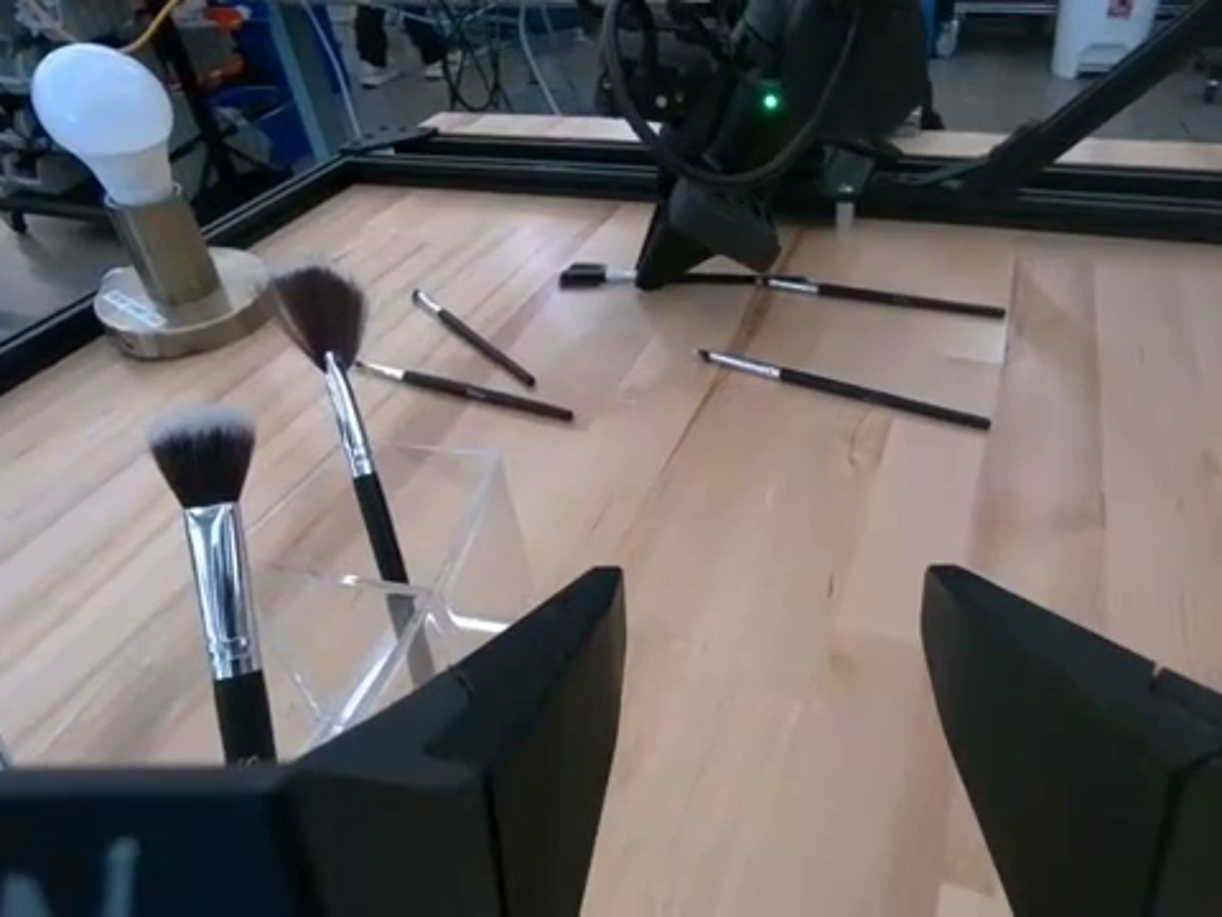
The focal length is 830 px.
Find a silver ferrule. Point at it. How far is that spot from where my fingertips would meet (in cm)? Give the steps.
Where the fingertips would meet: pixel (783, 610), depth ≈ 11.0 cm
Silver ferrule: pixel (217, 538), depth ≈ 21.5 cm
Ahead = object depth − fingertip depth = 21.5 − 11.0 = 10.5 cm
Right of the fingertips ≈ -13.9 cm
Down from the fingertips ≈ 0.0 cm
Distance = √(ahead² + right² + down²) = √(10.5² + (-13.9)² + 0.0²) = 17.4 cm
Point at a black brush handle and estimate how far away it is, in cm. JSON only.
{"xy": [238, 691], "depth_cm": 21.5}
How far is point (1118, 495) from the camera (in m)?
0.338
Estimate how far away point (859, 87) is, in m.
0.349
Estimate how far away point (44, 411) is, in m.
0.438
